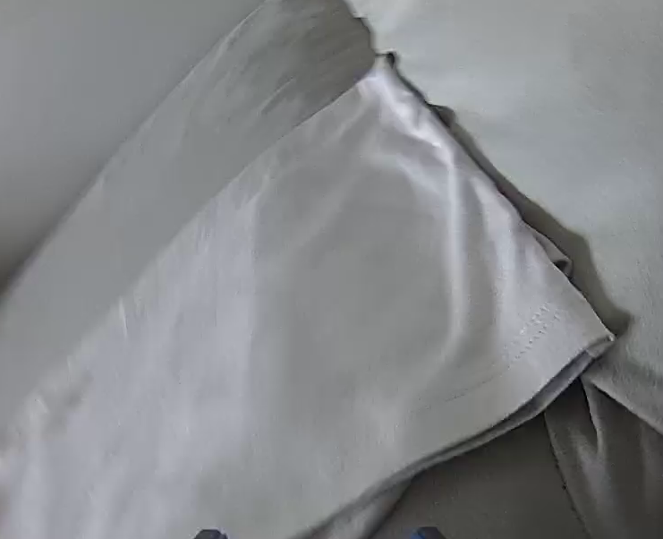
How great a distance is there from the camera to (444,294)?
230mm

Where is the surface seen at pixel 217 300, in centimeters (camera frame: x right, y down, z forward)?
(-5.7, 1.5, 33.0)

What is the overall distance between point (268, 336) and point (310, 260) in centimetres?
3.9

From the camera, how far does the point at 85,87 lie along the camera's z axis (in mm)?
652

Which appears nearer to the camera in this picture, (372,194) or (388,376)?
(388,376)

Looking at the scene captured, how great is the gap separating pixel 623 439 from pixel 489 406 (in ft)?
0.14

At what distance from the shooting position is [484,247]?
0.746ft

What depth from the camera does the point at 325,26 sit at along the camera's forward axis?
461mm

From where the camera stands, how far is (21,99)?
66.5 cm

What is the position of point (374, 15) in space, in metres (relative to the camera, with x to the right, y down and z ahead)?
(0.024, -0.146, 0.361)

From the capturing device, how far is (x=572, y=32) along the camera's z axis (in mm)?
191

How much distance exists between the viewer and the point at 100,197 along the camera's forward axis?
59.8cm

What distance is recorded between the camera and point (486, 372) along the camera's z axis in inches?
7.92

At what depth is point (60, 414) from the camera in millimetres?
418

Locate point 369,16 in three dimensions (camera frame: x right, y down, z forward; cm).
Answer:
(2.2, -15.0, 37.3)

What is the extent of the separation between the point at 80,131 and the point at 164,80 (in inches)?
4.48

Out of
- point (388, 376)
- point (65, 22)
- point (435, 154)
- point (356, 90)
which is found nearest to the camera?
point (388, 376)

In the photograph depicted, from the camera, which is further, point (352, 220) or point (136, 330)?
point (136, 330)

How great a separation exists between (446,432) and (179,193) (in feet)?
1.07

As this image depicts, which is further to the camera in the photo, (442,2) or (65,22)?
(65,22)

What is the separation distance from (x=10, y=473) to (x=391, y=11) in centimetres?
39.4

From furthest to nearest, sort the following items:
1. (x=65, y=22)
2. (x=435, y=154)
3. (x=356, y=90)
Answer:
(x=65, y=22), (x=356, y=90), (x=435, y=154)

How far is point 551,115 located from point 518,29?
0.04 meters
